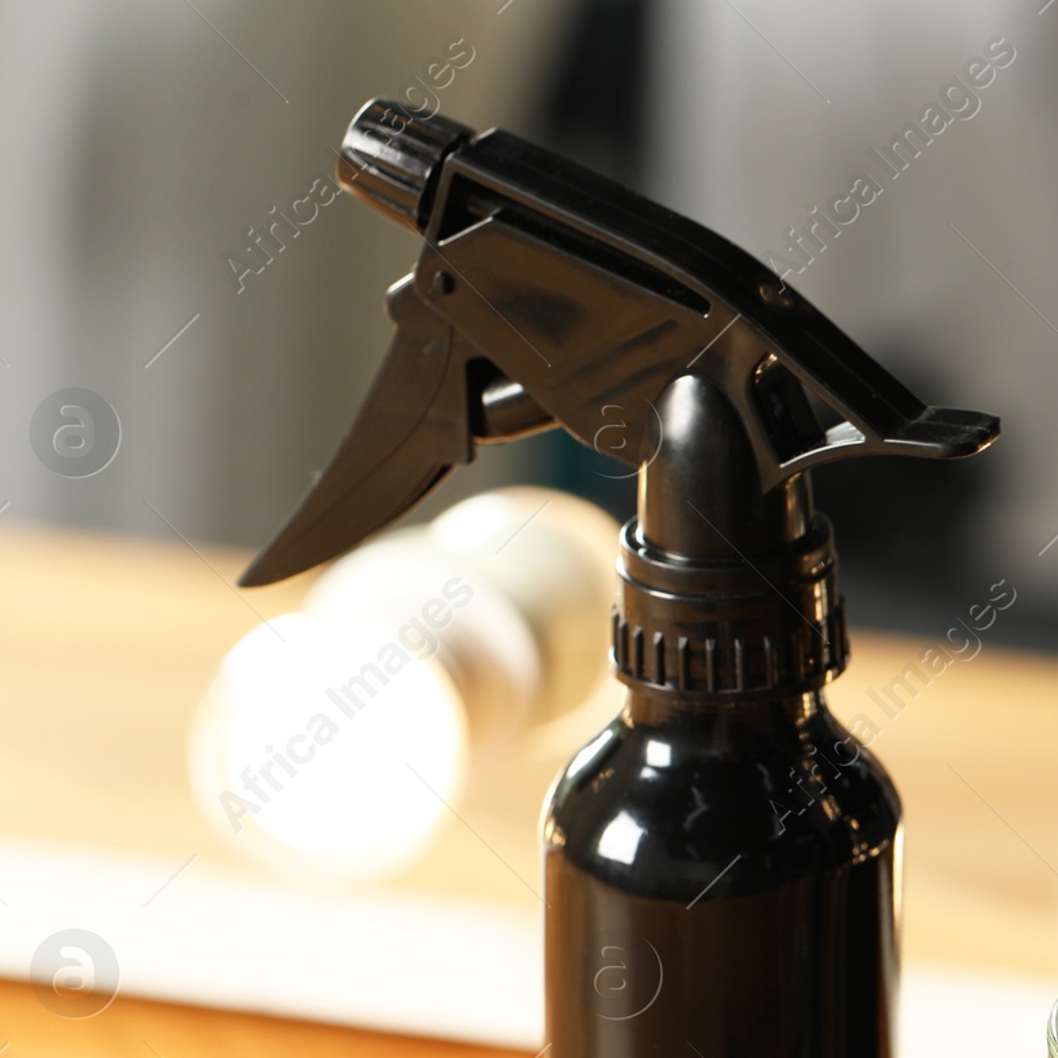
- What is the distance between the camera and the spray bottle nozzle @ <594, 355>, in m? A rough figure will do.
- Depth: 0.45 meters.
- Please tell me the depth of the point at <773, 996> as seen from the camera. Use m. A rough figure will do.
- It's roughly 0.46 meters from the lens.
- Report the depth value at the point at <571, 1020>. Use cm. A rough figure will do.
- 46 centimeters from the camera.
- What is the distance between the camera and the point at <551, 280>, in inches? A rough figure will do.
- 17 inches or so.
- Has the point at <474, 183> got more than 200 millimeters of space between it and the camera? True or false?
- True.
